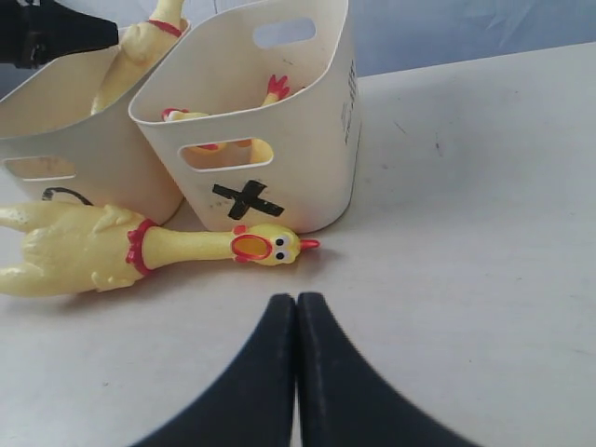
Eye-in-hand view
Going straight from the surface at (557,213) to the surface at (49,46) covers 17.8 inches.
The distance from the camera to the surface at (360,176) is 18.5 inches.
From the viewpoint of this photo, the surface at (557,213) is 14.5 inches away.
